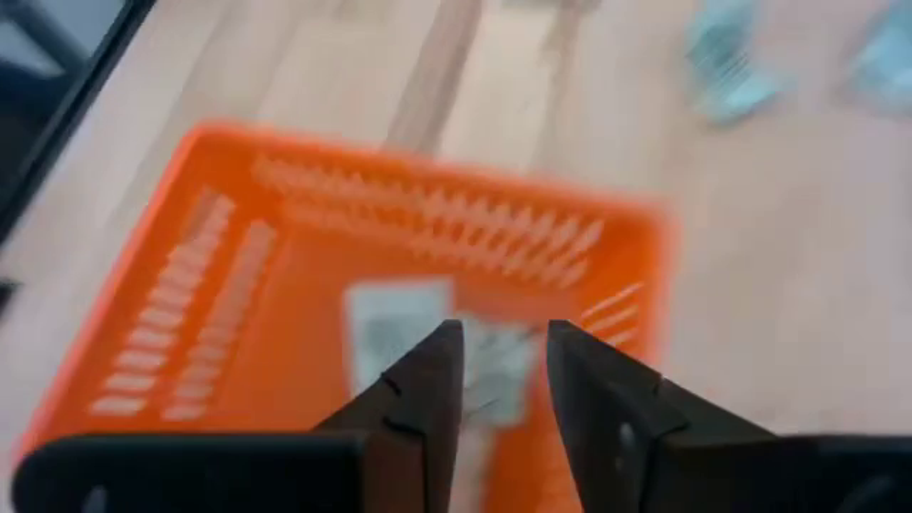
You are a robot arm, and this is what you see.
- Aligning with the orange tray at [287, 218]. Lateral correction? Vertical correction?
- Left by 81 millimeters; up by 5 millimeters.
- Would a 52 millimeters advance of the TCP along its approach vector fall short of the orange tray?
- Yes.
